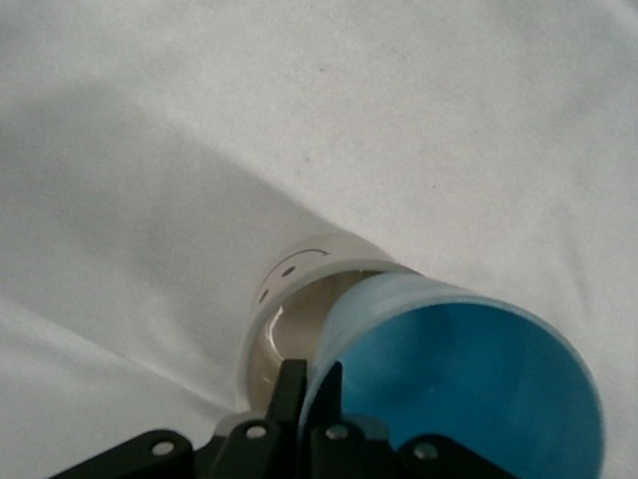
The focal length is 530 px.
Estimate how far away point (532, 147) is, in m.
0.294
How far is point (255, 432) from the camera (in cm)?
11.8
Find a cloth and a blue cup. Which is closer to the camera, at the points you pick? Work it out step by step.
Cloth: at (172, 75), depth ≈ 26.5 cm
Blue cup: at (442, 358), depth ≈ 21.9 cm
Depths: 21.9 < 26.5
Closer: blue cup
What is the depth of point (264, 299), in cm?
24.8
